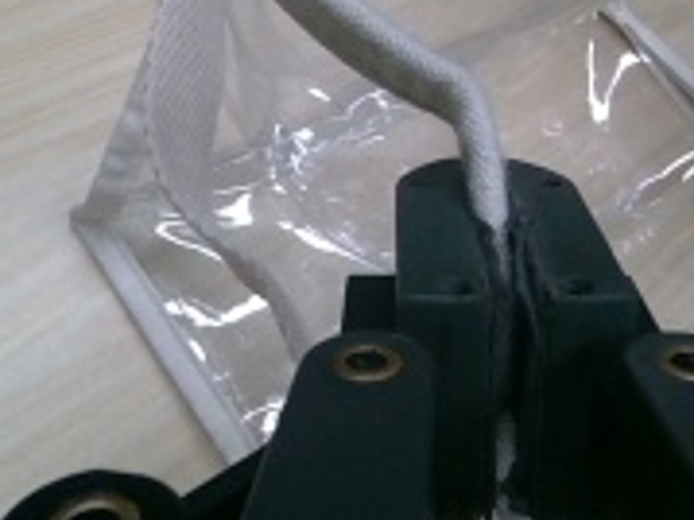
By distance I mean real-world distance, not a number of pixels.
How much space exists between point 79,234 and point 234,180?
0.192 ft

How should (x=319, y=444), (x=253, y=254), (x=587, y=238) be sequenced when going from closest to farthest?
1. (x=319, y=444)
2. (x=587, y=238)
3. (x=253, y=254)

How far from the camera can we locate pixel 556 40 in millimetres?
356

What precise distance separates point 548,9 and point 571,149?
72mm

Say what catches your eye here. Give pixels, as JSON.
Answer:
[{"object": "white edging", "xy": [362, 32]}]

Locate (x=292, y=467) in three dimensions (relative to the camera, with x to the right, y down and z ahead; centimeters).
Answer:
(-0.4, 1.5, 6.3)

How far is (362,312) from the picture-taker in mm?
90

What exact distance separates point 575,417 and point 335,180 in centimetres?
24.5

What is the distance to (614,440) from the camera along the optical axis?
0.08 meters

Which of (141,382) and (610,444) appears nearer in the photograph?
(610,444)

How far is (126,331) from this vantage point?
0.900ft

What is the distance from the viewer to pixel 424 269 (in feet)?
0.28

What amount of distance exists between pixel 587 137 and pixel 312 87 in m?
0.11

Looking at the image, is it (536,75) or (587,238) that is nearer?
(587,238)

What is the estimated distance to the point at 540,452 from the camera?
8.3 cm

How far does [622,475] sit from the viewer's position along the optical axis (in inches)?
3.06

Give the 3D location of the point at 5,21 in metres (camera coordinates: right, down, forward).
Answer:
(-0.124, -0.088, 0.310)

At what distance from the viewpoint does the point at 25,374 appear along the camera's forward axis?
264mm
